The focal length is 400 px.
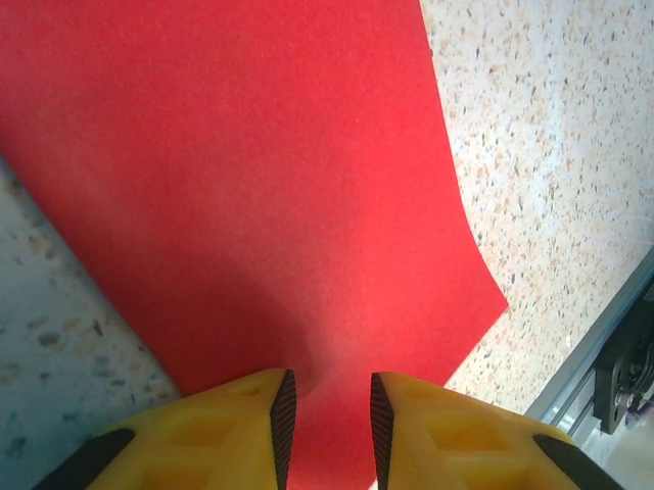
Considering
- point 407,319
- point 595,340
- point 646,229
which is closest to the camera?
point 407,319

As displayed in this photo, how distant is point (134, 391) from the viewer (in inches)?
2.86

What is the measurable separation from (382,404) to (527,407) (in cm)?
15.2

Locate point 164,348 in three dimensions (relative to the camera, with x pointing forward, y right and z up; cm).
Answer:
(7.5, -3.1, -2.0)

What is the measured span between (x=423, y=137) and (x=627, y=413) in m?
0.367

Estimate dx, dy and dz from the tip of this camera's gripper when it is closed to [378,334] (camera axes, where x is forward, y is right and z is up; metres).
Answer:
(0.019, 0.013, 0.009)

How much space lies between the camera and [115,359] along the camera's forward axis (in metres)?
0.069

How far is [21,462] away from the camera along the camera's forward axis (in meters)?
0.064

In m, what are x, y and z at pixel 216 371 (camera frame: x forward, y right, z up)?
(0.082, -0.023, -0.026)

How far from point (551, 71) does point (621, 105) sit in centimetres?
8.0

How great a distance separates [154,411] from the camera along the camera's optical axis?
0.068m

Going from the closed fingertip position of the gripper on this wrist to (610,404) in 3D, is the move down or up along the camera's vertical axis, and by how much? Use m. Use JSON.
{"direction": "down", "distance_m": 0.071}

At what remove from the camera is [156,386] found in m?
0.075

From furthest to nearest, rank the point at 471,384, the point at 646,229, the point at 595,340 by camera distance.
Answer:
the point at 646,229, the point at 595,340, the point at 471,384

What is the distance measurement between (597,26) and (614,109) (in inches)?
1.86

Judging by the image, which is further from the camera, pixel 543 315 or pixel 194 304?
pixel 543 315

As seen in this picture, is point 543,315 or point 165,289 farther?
point 543,315

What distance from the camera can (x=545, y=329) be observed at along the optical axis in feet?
0.617

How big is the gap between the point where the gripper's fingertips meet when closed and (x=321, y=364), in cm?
0.9

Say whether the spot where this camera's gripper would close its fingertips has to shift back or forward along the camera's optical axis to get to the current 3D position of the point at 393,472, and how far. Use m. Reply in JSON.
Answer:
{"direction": "back", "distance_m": 0.024}

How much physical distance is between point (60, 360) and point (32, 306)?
0.034ft

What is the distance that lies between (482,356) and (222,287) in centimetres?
11.6

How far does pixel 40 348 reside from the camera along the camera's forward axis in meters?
0.062

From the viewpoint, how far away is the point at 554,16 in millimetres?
139

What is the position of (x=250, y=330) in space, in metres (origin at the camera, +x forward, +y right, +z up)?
(0.086, -0.016, -0.018)

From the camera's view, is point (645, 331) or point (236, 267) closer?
point (236, 267)

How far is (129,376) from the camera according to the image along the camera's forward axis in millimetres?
72
